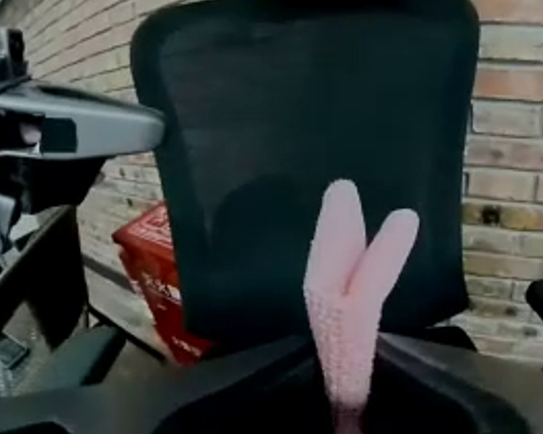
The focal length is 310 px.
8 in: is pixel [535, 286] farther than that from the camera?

Yes.

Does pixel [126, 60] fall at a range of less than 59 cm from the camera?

No.

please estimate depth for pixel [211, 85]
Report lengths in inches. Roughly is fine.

18 in.

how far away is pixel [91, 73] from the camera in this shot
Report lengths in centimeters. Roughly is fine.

98 cm.

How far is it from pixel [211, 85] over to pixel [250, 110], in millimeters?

74 mm.

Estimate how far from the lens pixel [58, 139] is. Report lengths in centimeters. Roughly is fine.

17 cm.

